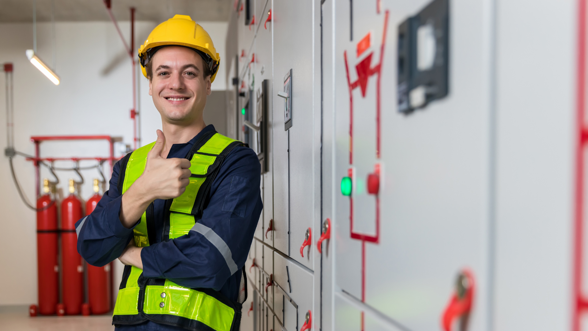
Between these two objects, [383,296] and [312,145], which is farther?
[312,145]

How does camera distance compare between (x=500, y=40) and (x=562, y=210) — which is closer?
(x=562, y=210)

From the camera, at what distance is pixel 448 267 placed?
0.59 meters

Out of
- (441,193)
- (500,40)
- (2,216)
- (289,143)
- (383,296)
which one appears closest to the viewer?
(500,40)

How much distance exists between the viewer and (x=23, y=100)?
5598 mm

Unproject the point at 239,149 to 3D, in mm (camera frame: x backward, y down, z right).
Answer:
(-1380, -53, -176)

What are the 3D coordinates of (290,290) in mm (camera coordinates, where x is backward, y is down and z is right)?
(-1693, 497, -14)

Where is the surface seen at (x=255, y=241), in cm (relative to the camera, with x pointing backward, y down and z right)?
(-294, 52, -26)

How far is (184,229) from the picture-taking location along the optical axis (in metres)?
1.32

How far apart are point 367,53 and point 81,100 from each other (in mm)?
5670

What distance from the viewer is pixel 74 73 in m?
5.68

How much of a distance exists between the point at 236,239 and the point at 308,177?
1.05 feet

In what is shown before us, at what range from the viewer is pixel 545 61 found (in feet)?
1.45

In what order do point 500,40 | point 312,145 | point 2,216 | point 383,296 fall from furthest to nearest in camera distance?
point 2,216 > point 312,145 > point 383,296 > point 500,40

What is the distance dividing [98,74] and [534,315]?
6.16 meters

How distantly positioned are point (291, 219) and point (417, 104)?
3.61 feet

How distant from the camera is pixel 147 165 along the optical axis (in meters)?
1.23

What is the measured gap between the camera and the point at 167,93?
146cm

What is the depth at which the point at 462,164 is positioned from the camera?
0.56m

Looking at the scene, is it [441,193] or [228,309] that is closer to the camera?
[441,193]

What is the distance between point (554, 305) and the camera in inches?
17.0

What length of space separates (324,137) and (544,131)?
31.2 inches

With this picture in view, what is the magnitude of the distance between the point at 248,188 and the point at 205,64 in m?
0.55
